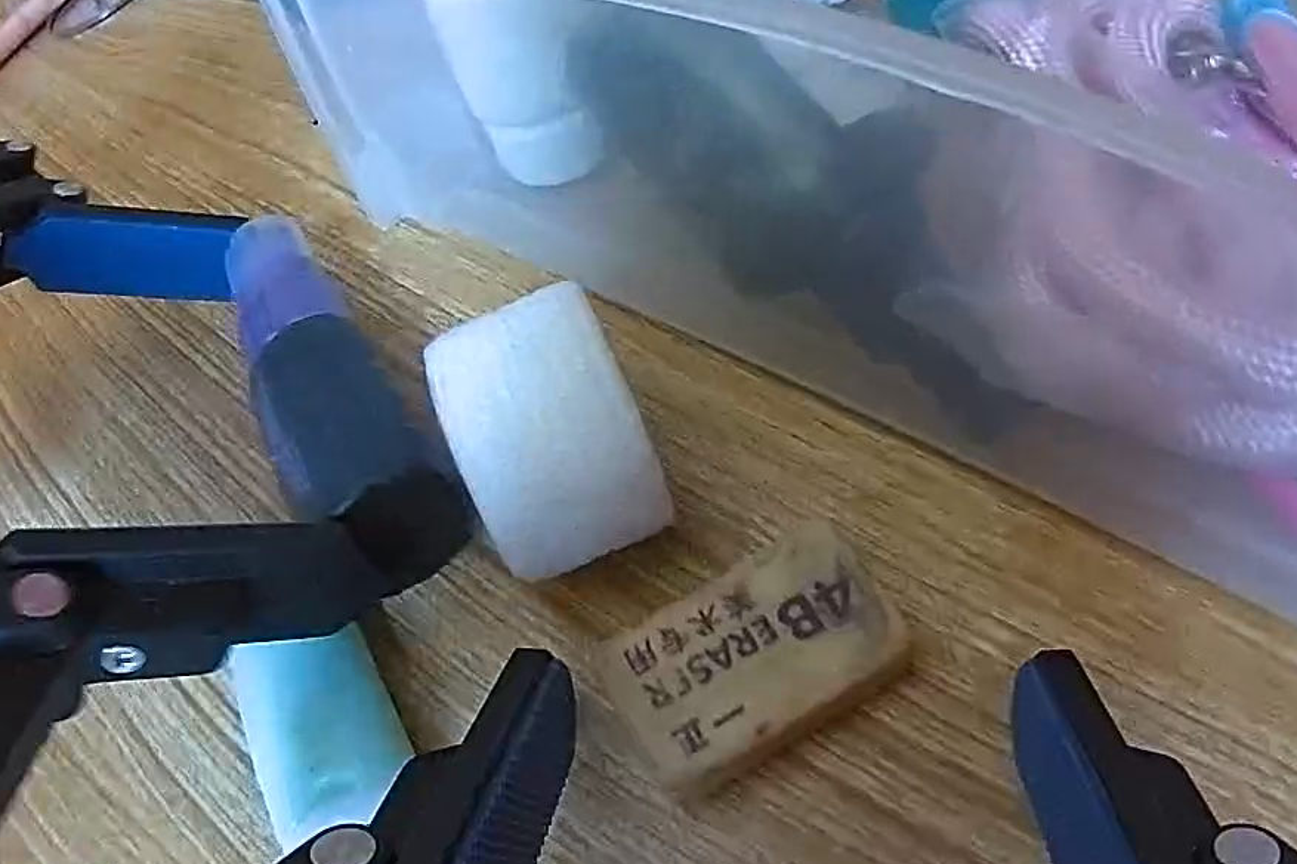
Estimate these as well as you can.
Measured horizontally, which is nearer the right border of the photo: the tan eraser or the white gauze roll?
the tan eraser
Measuring how far the tan eraser is from the pale teal tube, with the tape's end hooked on the tan eraser, which way does the tape run across the photo: left or right?
left
Which side of the pale teal tube, left or right as the camera sees it, would you poke so that it slides farther from the white gauze roll?
right
